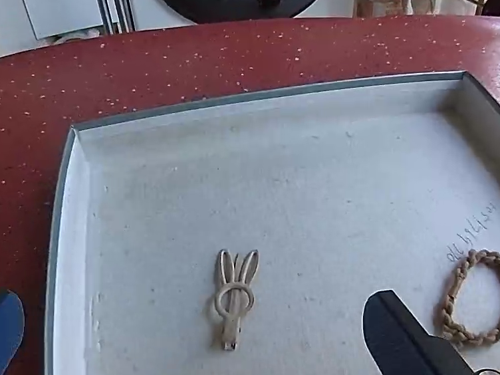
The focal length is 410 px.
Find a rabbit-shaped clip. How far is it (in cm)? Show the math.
Position in the image: (233, 297)
Opposite edges: (212, 298), (255, 302)
Apparent size = sqrt((255 - 212)^2 + (302 - 298)^2) = 43 px
Physical size ≈ 2.1 cm
Depth = focal length * physical size / apparent size = 410 * 2.1 / 43 = 20.0 cm
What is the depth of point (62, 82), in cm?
35.7
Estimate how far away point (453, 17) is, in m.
0.38
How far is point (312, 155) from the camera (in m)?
0.26
